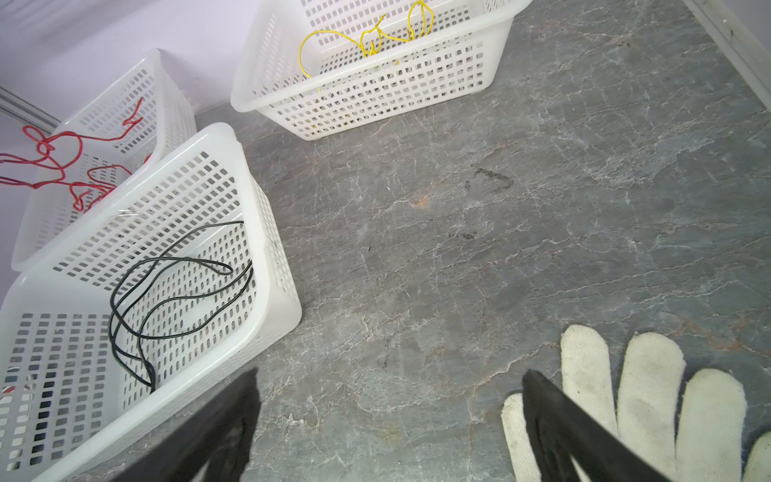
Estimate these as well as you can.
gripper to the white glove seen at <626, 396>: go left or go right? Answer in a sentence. It's right for the white glove seen at <626, 396>.
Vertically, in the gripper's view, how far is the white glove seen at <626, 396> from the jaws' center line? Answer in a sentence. Go 94 mm down.
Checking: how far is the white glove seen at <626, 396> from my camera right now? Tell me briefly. Estimated at 189 mm.
